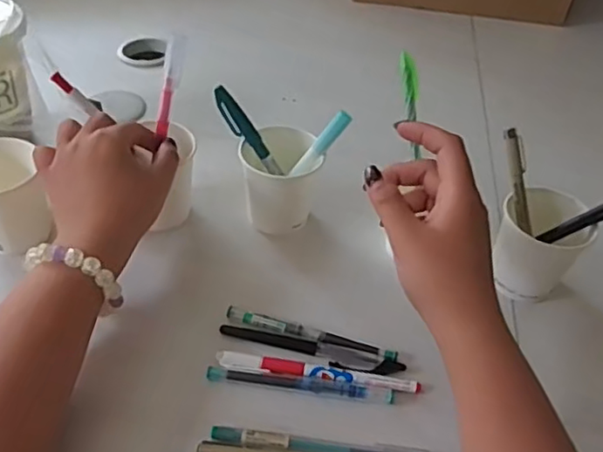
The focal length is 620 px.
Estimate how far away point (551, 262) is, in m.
0.468
